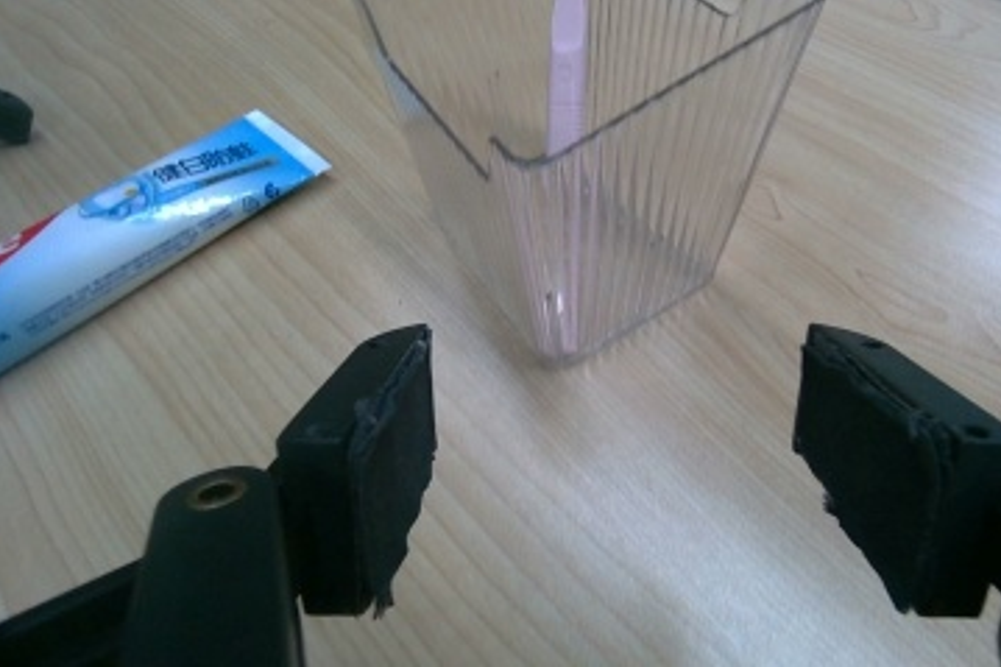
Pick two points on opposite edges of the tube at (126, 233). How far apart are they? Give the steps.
Actual span ≈ 3.9 cm
Opposite edges: (100, 191), (152, 274)
Span in pixels = √((152 − 100)² + (274 − 191)²) = 98 px
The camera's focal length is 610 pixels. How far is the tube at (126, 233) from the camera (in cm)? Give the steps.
Depth = focal length × actual span ÷ span in pixels = 610 × 3.9 ÷ 98 = 24.3 cm
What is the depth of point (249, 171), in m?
0.264
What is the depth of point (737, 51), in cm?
13.8
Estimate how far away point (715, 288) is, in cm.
23.9
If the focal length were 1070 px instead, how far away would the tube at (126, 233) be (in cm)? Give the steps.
Depth = focal length × actual span ÷ span in pixels = 1070 × 3.9 ÷ 98 = 42.6 cm
